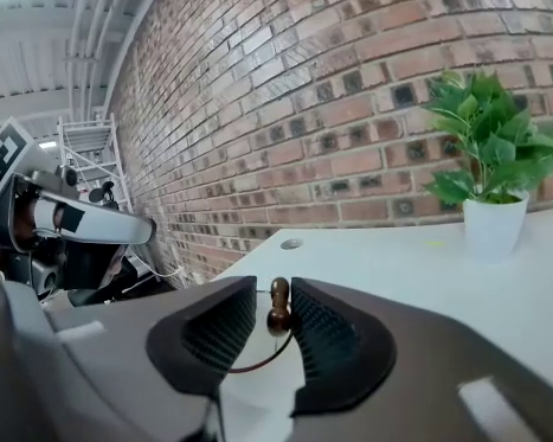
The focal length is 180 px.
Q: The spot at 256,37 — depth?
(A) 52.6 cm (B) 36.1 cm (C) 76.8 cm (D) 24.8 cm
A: B
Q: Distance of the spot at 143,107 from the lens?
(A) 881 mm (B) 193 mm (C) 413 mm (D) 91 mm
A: A
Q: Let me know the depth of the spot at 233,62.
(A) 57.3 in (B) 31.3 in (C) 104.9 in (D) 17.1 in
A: D
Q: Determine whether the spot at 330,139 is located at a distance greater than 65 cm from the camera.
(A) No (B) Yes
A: A
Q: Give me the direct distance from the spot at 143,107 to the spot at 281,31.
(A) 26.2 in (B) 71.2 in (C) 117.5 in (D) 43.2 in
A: D
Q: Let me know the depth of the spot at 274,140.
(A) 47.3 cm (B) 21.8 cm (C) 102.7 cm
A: A
